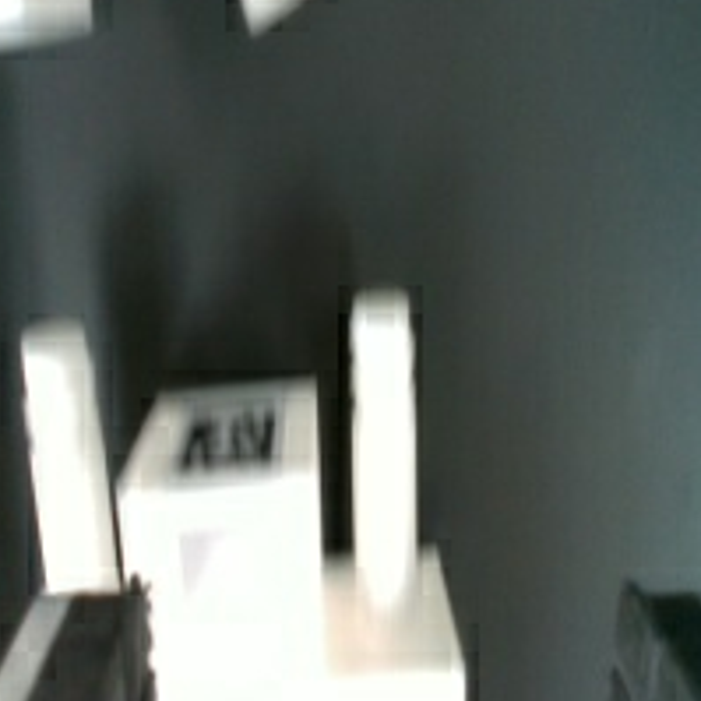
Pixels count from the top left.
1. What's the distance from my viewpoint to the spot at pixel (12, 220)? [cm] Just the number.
12.9
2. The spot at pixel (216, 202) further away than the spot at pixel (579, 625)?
no
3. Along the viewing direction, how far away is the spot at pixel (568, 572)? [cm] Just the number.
15.5
